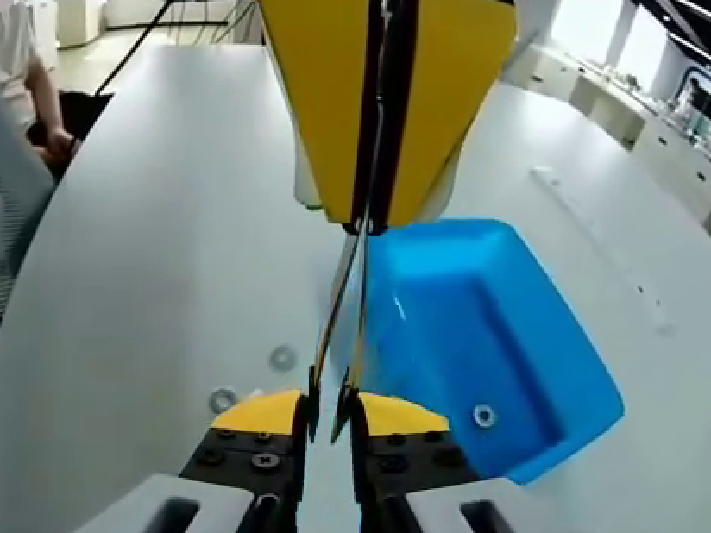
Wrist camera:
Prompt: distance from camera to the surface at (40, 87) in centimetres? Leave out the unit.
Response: 58.4

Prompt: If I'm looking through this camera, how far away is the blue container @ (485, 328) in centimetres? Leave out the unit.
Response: 24.9

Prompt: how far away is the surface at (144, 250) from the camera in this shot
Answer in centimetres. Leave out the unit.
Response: 22.9

